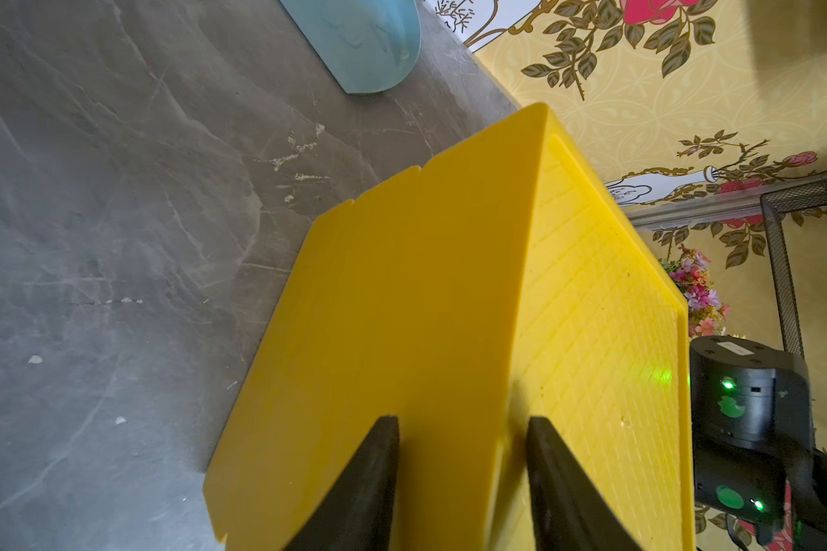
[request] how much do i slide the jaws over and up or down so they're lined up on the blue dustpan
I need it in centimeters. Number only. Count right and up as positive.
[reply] (-10.0, +14.3)
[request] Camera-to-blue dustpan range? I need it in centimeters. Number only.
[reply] 31.4
